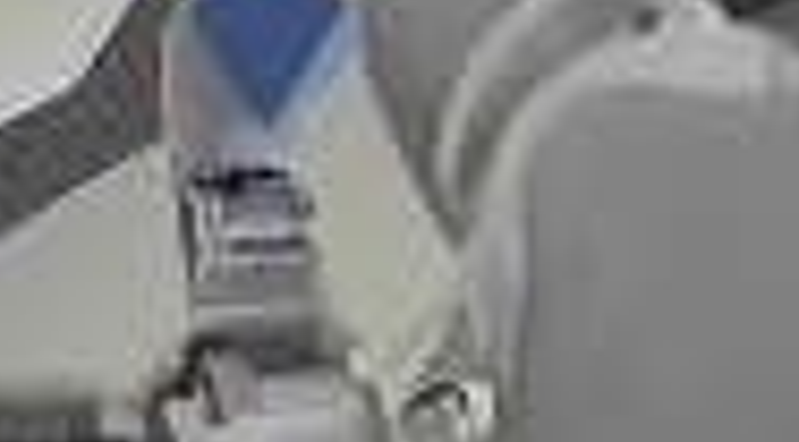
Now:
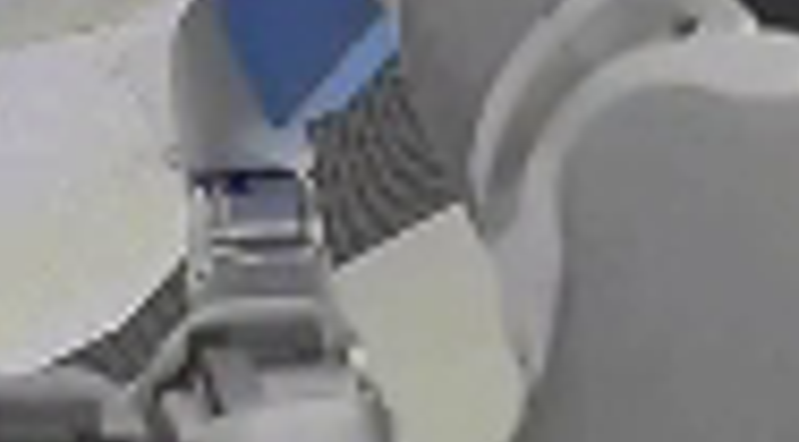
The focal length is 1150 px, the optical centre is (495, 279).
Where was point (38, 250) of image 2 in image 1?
out of view
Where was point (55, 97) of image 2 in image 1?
out of view
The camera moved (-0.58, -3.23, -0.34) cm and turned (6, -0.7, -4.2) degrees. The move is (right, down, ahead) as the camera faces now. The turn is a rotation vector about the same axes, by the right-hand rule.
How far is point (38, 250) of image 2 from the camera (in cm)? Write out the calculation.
Match in image 1: out of view, so can't triangulate
Estimated depth ≈ 23.8 cm
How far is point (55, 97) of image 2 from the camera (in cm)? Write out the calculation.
Match in image 1: out of view, so can't triangulate
Estimated depth ≈ 17.8 cm
